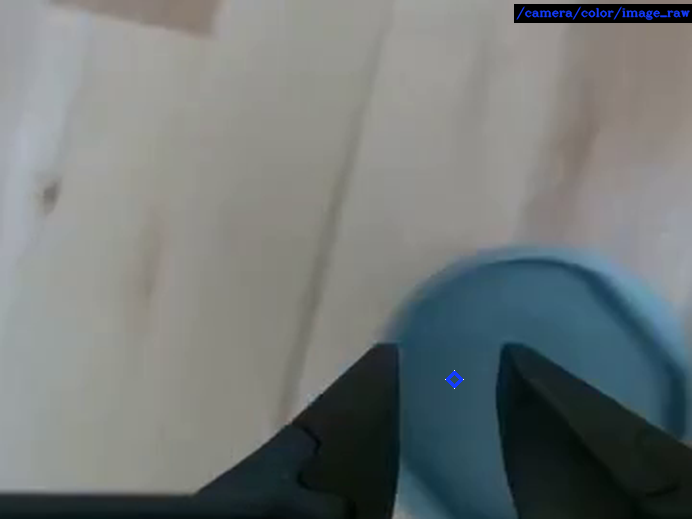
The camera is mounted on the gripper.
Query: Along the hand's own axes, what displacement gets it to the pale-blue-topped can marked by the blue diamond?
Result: 1 mm to the right, 7 mm down and 11 mm forward.
